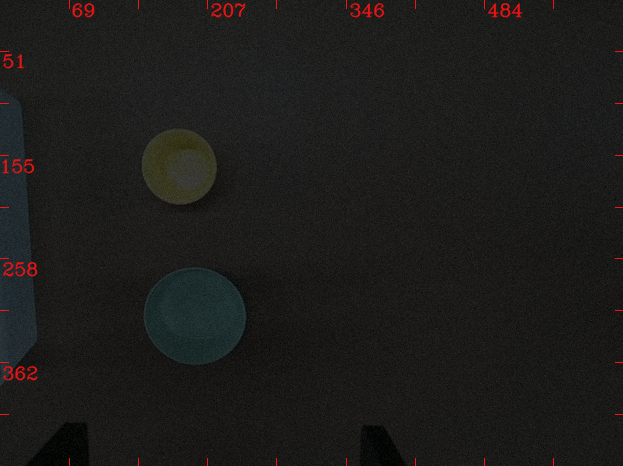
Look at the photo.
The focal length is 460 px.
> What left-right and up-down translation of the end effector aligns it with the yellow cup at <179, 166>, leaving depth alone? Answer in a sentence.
It needs 0.081 metres left and 0.136 metres up.
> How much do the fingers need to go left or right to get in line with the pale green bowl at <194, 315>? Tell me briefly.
Looks like 0.069 metres left.
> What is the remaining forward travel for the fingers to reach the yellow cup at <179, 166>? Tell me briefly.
Estimated 0.394 metres.
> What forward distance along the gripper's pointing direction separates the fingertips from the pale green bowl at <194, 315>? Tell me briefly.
Around 0.425 metres to go.
